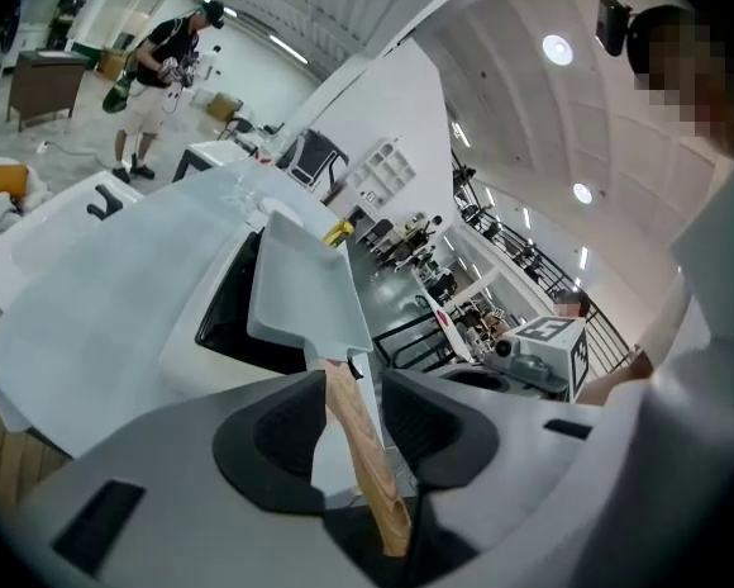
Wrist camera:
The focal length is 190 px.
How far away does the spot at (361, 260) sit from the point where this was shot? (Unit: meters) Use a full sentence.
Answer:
The image puts the spot at (361, 260) at a depth of 3.54 m.
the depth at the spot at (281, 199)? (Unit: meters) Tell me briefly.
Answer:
The spot at (281, 199) sits 0.63 m from the camera.
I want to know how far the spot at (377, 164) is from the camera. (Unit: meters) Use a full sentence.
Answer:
The estimated depth of the spot at (377, 164) from the camera is 3.12 m.
